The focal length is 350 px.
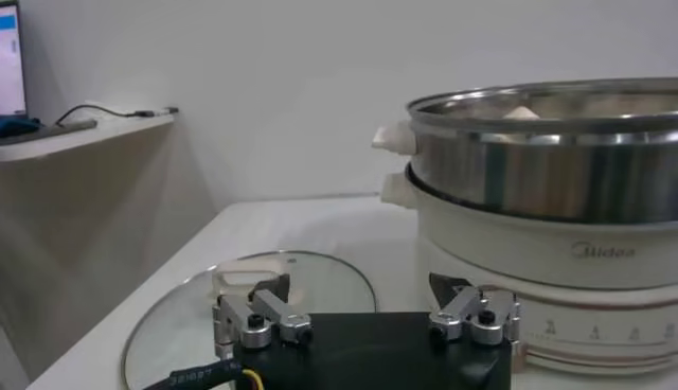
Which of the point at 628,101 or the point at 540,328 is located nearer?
the point at 540,328

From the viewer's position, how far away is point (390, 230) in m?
0.588

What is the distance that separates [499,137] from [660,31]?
59.2cm

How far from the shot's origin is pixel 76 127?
562 millimetres

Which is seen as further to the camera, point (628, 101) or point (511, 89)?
point (511, 89)

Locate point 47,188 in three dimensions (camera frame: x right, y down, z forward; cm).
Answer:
(-72.3, -2.5, 84.3)

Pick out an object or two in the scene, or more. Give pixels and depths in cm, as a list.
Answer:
- steamer [552, 170]: 23.7 cm
- lid [190, 317]: 41.8 cm

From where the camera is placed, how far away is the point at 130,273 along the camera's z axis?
2.959 feet

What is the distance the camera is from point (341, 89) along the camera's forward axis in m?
0.688

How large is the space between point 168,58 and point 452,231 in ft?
2.239

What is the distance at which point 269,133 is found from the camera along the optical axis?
2.420 ft

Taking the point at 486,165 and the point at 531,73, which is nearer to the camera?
the point at 486,165

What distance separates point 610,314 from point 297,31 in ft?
2.102

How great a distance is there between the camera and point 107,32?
0.708m

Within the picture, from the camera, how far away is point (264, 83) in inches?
27.69

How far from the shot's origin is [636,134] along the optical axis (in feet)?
0.701

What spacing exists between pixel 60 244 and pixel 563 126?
1.115m

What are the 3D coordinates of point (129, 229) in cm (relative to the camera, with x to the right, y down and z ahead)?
(-52.7, 7.7, 85.6)
